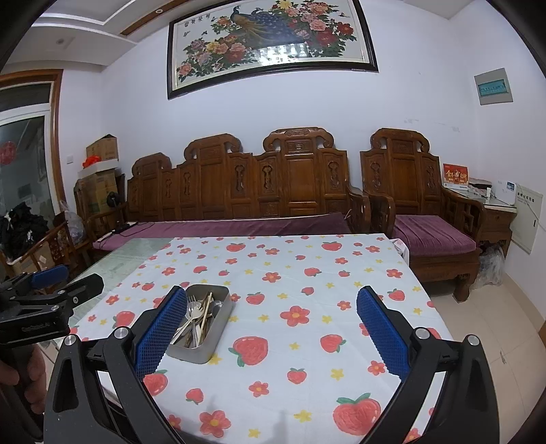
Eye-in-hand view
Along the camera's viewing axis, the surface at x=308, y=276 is 0.61 meters out.
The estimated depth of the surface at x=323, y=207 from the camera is 1.47 meters.
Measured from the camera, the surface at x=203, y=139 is 1.57 meters away.
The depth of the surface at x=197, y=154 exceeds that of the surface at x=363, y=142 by 0.24 meters.
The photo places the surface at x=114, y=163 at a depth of 1.69 meters.
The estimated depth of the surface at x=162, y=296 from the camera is 0.56 meters.
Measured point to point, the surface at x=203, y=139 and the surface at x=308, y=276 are 1.47 meters apart.
